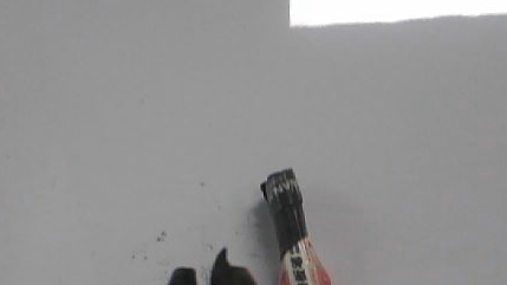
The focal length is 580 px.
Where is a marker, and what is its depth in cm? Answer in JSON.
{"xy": [303, 277], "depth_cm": 31.8}
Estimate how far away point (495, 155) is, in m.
0.363
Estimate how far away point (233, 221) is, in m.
0.356
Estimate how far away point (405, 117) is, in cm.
37.3
